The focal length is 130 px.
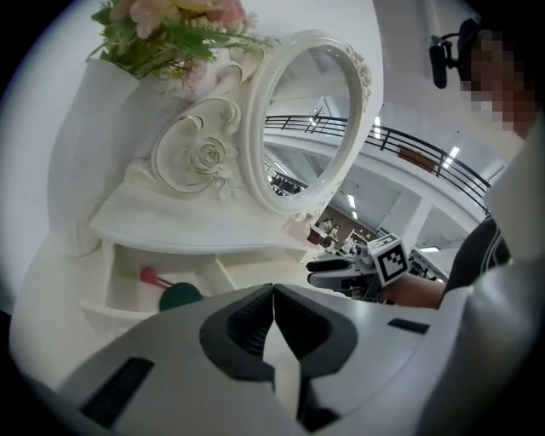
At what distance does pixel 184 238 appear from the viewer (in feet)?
0.466

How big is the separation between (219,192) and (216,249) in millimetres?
143

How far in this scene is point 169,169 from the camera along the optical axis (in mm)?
175

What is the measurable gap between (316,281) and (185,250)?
0.235 meters

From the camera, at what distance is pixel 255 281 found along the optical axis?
11.02 inches

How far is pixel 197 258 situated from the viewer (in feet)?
0.617

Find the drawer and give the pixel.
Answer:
(128,286)

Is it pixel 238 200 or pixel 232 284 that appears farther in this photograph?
pixel 238 200

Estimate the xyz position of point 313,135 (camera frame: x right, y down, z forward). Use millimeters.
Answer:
(1146, -2302, 3035)

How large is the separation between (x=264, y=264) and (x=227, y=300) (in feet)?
1.017

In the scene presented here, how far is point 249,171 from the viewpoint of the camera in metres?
0.269

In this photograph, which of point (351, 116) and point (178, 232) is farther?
point (351, 116)

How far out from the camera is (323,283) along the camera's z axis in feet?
0.759

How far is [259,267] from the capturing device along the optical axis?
1.118ft

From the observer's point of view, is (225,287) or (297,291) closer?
(297,291)

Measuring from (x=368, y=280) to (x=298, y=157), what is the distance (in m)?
4.308

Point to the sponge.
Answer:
(180, 295)

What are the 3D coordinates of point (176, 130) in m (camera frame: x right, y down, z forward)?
(-0.148, -0.140, 0.149)

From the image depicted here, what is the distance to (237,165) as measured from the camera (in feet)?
0.841
